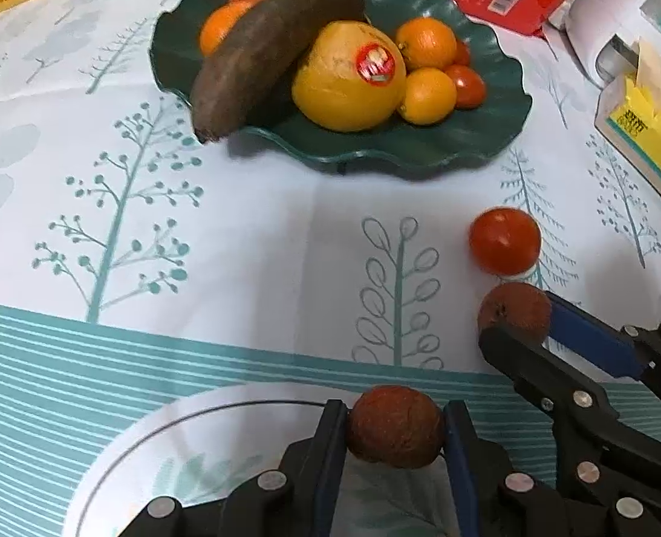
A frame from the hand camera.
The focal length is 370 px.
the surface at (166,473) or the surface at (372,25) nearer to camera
The surface at (166,473)
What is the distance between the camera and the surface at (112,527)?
About 0.10 metres
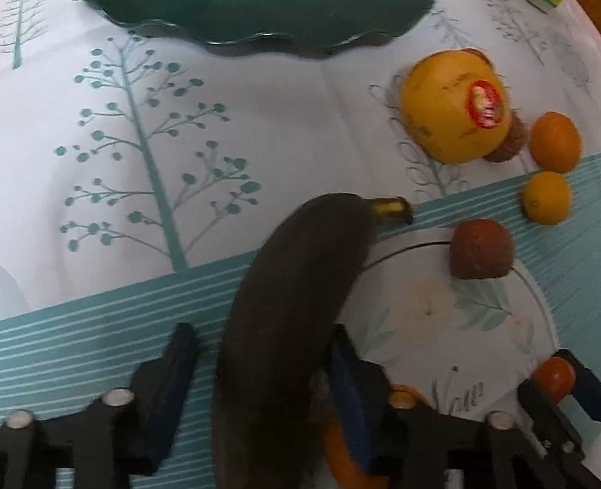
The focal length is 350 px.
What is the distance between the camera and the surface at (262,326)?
About 0.10 metres
